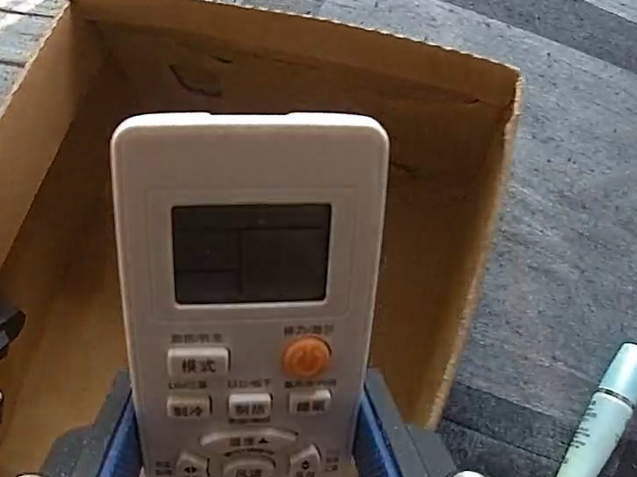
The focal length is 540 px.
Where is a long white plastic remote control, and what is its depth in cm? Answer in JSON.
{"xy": [247, 223], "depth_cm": 8.9}
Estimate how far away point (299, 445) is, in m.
0.10
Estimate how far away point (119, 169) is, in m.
0.08
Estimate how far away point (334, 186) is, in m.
0.09
